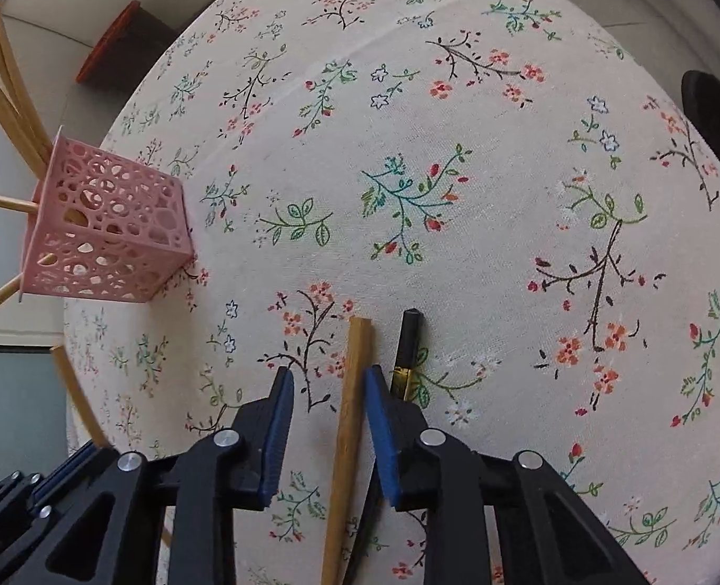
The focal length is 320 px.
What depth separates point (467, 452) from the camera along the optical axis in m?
0.069

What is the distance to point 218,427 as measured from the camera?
0.512ft

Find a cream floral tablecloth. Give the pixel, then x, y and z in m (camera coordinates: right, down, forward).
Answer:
[441,108], at (0.037, -0.078, 0.120)

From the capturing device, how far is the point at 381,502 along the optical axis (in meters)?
0.116

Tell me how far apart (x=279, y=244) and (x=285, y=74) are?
112 millimetres

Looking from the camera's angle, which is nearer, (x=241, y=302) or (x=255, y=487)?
(x=255, y=487)

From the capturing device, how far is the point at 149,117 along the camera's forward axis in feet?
0.713

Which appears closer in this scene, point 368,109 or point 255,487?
point 255,487

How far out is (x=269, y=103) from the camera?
0.162 metres

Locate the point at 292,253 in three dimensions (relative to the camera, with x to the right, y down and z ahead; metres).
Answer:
(-0.030, -0.018, 0.144)

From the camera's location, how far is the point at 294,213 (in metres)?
0.146

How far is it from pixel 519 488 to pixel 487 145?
0.115 meters

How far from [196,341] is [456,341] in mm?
141

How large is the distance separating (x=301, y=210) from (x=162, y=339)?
0.129 meters

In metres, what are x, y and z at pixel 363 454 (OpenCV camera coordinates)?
(0.003, 0.066, 0.121)

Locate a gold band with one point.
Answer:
[401, 381]

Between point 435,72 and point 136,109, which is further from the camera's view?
point 136,109

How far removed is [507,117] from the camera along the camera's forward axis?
10.8 cm

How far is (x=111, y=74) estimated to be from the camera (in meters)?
0.458
